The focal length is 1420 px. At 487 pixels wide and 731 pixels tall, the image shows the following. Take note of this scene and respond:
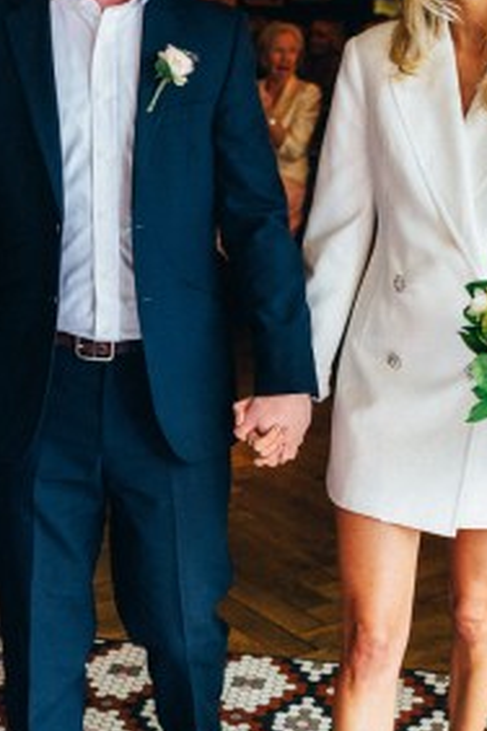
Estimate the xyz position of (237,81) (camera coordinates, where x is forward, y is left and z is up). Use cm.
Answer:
(228, 1, 45)

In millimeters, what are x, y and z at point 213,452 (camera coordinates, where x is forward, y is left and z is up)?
(2411, 51, -148)

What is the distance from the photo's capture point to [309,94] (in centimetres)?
682

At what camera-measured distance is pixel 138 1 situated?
2263 millimetres

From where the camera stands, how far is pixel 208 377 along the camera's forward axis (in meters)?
2.36

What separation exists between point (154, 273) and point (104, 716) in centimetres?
136

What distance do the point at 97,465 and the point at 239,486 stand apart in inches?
101

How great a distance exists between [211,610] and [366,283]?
653 millimetres

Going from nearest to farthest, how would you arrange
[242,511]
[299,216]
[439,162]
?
1. [439,162]
2. [242,511]
3. [299,216]

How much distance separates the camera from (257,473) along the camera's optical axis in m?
5.03

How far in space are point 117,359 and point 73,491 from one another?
25 centimetres

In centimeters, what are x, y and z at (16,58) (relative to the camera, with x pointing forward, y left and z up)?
(221, 35, 48)

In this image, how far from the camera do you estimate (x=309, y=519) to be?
181 inches

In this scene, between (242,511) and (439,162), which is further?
(242,511)

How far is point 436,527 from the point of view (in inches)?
87.4

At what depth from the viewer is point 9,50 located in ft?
7.29

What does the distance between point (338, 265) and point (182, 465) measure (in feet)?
1.38

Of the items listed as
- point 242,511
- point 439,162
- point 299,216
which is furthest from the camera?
point 299,216

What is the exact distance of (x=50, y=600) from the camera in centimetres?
239

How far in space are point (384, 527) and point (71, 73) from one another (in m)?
0.87

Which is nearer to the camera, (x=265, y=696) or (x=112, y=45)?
(x=112, y=45)

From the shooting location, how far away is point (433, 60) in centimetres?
217

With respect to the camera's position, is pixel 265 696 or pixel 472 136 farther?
pixel 265 696
